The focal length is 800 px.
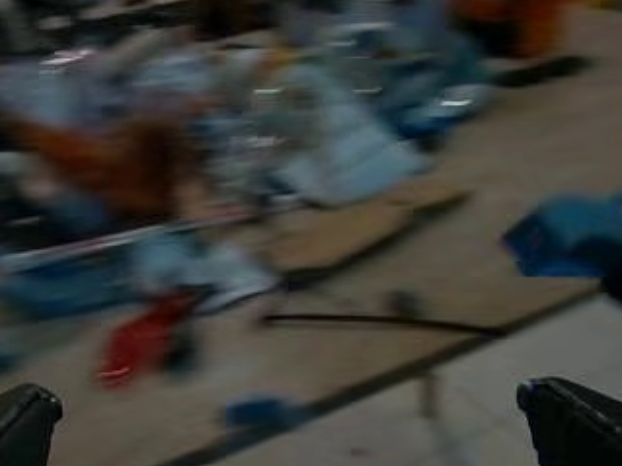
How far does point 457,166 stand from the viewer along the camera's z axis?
50.0cm

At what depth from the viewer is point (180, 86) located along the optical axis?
44.4cm

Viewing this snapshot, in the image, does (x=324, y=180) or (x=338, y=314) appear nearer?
(x=338, y=314)

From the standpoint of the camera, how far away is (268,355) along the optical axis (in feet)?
1.09

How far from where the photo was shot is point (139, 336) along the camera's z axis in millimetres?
351

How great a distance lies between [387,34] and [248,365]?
469 mm

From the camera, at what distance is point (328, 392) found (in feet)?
1.00

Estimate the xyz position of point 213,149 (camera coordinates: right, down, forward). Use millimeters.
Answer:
(-67, -56, 534)

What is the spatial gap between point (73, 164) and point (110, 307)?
0.09 m

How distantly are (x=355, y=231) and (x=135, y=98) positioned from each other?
0.14 meters

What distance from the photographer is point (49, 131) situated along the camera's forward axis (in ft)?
1.38

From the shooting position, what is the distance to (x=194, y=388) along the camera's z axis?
1.029ft

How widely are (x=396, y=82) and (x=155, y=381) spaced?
1.222 ft

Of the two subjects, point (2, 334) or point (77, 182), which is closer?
point (2, 334)

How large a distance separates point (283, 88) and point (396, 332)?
248 millimetres

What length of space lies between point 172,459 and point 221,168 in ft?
0.85

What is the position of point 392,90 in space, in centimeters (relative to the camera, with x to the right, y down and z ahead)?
(6.0, -10.6, 61.4)

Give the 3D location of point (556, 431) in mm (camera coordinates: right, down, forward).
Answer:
(31, 25, 101)

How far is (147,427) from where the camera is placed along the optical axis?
29.4cm

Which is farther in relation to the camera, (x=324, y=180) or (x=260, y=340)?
(x=324, y=180)

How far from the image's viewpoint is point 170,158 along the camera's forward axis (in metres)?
0.44
